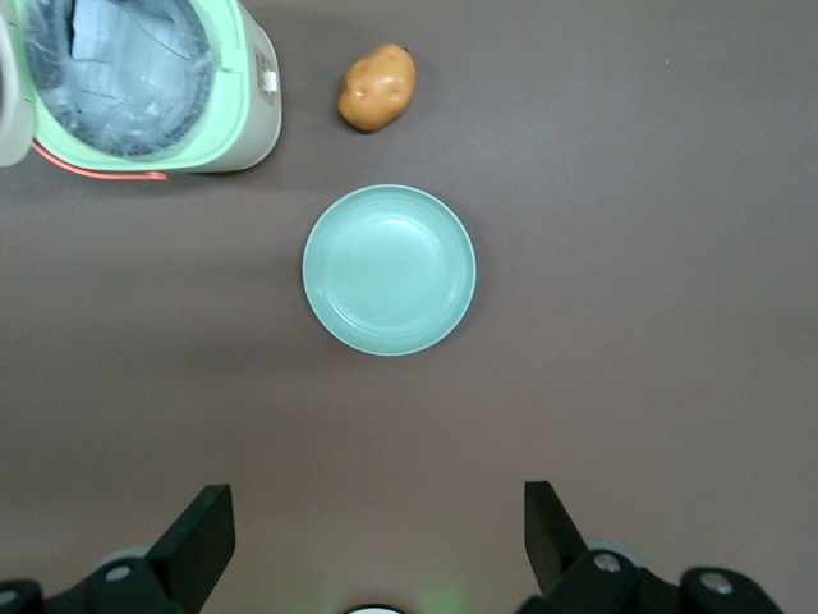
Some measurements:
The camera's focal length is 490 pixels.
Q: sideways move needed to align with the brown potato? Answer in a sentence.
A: It's 28 mm to the left.
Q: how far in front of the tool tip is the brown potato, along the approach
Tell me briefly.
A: Something like 370 mm.
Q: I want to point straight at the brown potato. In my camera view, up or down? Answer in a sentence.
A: I'd say up.
